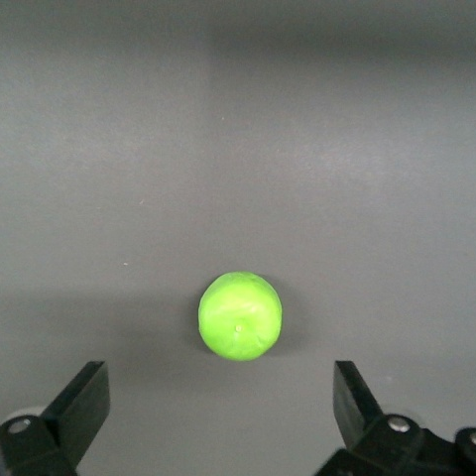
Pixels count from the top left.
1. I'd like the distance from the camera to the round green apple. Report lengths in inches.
around 13 inches
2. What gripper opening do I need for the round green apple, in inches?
around 3 inches
